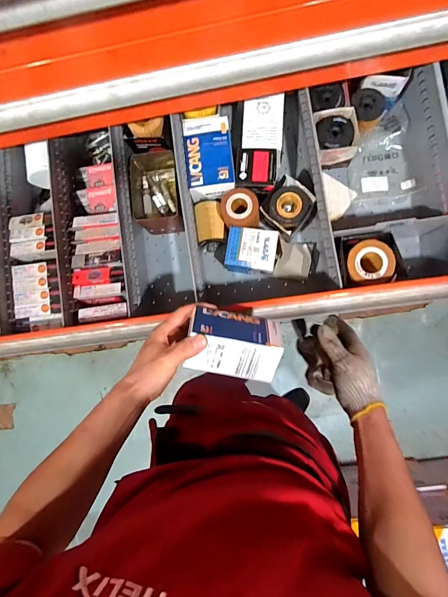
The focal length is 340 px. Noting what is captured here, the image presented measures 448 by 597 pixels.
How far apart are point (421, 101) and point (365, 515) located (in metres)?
0.692

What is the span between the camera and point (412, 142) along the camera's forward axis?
0.661m

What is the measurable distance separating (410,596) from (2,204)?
0.866 meters

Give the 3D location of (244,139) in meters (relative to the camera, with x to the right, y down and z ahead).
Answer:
(0.039, -0.304, 0.653)

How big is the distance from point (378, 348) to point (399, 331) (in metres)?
0.116

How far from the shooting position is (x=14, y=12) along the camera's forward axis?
370 mm

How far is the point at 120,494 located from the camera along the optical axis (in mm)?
425

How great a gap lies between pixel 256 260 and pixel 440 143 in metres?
0.368

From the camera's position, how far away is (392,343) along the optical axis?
1502mm

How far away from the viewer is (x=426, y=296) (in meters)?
0.595

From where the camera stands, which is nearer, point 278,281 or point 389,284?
point 389,284

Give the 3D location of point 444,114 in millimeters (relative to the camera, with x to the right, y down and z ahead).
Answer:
(367, -307, 571)

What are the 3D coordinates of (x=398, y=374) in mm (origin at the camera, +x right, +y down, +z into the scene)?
(768, 336, 1509)

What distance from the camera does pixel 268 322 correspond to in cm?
49.1

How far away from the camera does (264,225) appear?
69.7 centimetres

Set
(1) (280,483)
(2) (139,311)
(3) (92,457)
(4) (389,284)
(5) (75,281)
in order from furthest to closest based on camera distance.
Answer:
(2) (139,311) → (5) (75,281) → (4) (389,284) → (3) (92,457) → (1) (280,483)

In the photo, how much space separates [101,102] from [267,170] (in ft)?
0.954

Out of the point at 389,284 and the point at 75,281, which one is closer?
the point at 389,284

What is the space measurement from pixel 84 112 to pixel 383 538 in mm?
732

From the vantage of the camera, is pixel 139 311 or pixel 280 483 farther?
pixel 139 311

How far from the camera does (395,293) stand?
1.908 ft

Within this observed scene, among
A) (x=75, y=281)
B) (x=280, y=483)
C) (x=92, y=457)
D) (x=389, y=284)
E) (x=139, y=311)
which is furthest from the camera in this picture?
(x=139, y=311)

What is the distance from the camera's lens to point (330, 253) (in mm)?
590
